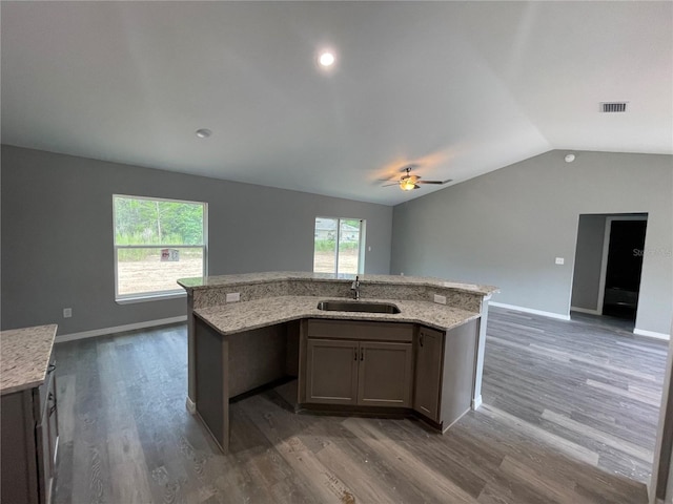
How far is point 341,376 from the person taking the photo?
2.26 meters

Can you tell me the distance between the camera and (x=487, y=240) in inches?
253

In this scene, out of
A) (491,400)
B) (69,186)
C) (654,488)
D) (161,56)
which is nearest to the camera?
(654,488)

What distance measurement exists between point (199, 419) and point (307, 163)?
3.65m

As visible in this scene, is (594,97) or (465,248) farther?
(465,248)

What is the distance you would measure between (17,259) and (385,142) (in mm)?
4752

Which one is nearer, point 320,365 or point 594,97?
point 320,365

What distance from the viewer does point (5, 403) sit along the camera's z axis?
1076mm

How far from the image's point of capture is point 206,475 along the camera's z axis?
67.3 inches

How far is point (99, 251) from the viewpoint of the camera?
3771 mm

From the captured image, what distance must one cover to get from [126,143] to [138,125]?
51 cm

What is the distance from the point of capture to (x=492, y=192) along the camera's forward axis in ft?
20.7

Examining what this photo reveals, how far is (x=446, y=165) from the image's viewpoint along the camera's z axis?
5.36m

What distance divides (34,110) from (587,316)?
8.87 metres

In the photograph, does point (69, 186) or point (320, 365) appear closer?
point (320, 365)

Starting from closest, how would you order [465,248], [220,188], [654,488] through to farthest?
[654,488], [220,188], [465,248]

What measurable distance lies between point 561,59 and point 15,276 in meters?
6.05

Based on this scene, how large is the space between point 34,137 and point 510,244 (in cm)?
772

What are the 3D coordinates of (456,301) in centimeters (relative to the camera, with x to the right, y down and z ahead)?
(108, 45, 253)

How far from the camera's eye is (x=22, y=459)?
114 centimetres

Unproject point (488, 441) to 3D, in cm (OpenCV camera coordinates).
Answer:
(113, 141, 209)

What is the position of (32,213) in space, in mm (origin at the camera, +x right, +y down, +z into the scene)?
(-3570, -450, 3297)

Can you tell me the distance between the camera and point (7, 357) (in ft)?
4.23
